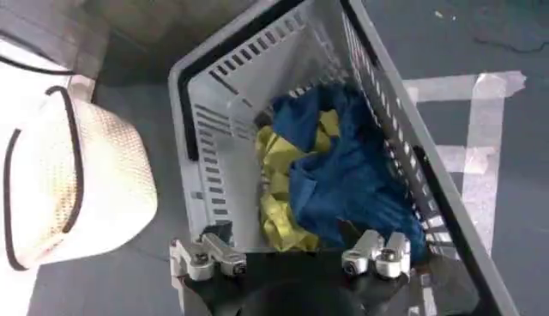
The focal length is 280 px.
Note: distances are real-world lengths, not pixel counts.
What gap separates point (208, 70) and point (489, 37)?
49.9cm

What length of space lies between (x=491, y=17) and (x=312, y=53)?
0.320 m

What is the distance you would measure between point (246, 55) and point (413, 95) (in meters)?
0.323

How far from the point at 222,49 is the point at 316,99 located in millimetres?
204

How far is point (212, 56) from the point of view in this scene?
1.579 feet

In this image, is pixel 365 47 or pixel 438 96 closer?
pixel 365 47

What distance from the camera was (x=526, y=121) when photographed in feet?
1.483

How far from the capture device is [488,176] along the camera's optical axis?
46.4 centimetres

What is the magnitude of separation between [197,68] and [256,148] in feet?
0.705

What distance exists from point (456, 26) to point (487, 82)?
124mm

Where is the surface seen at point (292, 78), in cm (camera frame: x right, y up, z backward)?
(3.6, 16.8, -57.2)

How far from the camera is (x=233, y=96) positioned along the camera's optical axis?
0.572m

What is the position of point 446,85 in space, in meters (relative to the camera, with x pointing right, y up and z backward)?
(0.313, 0.139, -0.515)

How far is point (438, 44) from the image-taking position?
0.533 metres

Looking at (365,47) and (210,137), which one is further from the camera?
(210,137)

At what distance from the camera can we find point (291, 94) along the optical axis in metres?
0.606

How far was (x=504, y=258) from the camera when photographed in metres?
0.437

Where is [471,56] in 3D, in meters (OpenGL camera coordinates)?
(0.351, 0.189, -0.503)

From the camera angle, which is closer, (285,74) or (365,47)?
(365,47)

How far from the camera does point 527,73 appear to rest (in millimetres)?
462

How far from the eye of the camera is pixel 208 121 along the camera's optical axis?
52.7 centimetres
